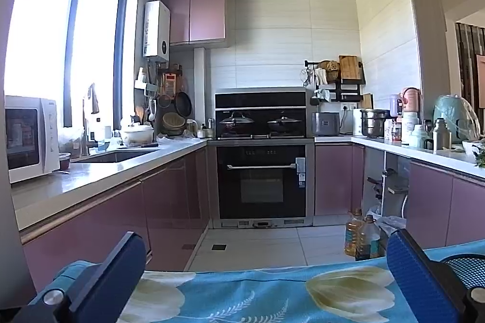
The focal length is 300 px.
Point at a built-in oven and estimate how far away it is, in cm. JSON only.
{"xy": [263, 182], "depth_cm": 253.7}
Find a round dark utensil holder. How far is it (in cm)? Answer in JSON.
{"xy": [475, 270], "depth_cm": 24.1}
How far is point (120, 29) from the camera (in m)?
2.165
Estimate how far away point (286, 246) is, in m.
2.198
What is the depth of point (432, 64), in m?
1.768
